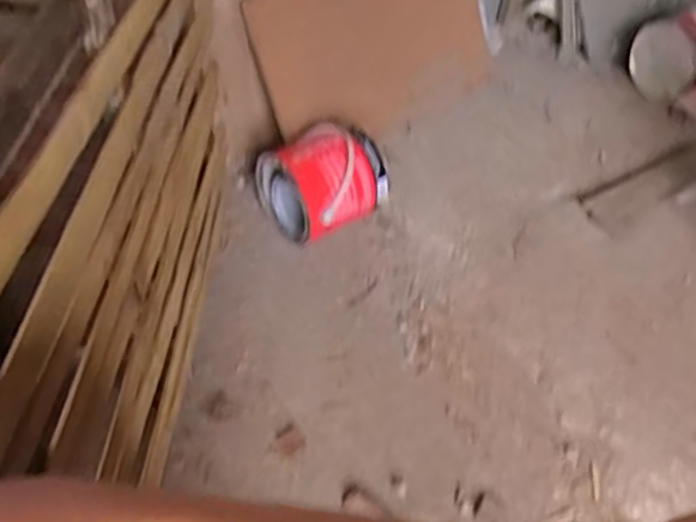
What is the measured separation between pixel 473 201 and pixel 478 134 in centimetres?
19.4

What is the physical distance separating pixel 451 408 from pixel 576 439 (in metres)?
0.16

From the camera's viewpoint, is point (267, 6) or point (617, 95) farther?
point (617, 95)

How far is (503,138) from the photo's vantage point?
1.27m

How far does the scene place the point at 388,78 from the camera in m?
1.29

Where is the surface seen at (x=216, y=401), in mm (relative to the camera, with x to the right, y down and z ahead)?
(-176, 188, 908)

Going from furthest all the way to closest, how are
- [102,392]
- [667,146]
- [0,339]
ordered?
[667,146] → [102,392] → [0,339]

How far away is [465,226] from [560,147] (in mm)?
310

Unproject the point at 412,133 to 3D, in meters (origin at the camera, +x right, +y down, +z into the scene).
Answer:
(0.119, -0.235, 1.257)

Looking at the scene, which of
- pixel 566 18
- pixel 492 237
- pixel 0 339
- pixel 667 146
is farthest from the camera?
pixel 566 18

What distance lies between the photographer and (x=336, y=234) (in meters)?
1.10

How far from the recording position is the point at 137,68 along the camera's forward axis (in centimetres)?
60.0

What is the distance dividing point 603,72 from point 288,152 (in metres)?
0.78

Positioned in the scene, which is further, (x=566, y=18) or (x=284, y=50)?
(x=566, y=18)

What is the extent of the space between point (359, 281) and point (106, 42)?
58.7cm

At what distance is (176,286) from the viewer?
2.531ft

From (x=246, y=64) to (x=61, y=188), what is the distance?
0.77 meters

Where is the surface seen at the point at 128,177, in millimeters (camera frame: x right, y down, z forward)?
(-189, -72, 586)

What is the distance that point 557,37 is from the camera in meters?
1.51

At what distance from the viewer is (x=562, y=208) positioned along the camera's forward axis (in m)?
1.15

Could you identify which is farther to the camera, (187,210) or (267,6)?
(267,6)

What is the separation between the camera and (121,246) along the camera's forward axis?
1.858 feet

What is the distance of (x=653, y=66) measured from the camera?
1.35 m
